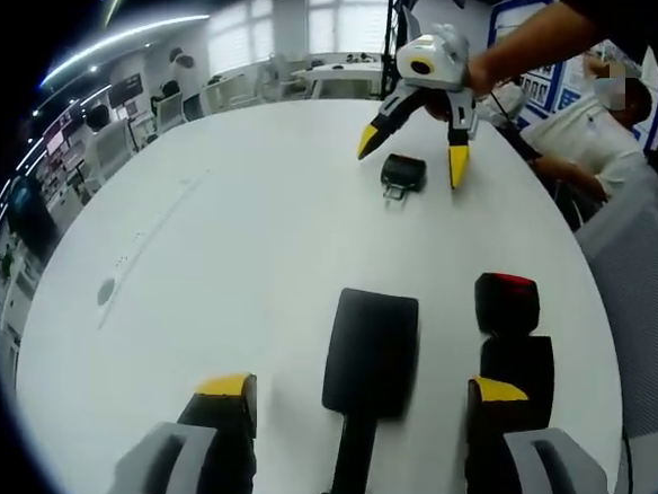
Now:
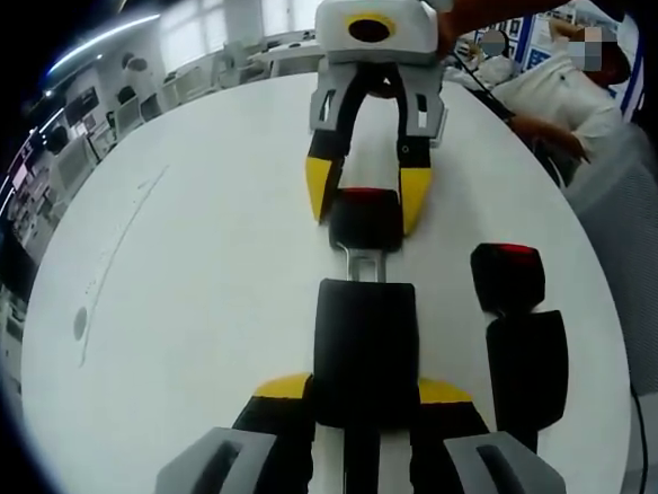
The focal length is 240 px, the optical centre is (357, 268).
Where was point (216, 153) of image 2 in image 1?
[259, 163]
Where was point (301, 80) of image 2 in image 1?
[344, 105]
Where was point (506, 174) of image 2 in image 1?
[521, 212]
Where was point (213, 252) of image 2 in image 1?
[249, 250]
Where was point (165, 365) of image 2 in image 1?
[187, 339]
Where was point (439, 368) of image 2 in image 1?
[434, 375]
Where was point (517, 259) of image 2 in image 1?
[515, 290]
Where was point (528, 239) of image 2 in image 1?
[533, 271]
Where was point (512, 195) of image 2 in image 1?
[523, 232]
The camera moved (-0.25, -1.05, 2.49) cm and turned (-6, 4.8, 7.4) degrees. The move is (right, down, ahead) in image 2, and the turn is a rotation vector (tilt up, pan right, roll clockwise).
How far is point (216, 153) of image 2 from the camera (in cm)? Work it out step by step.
In image 1: (259, 163)
Lens distortion: too large to triangulate
Estimated depth ~ 25.7 cm
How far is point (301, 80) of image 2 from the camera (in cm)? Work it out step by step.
In image 1: (344, 105)
Lens distortion: too large to triangulate
Estimated depth ~ 44.2 cm
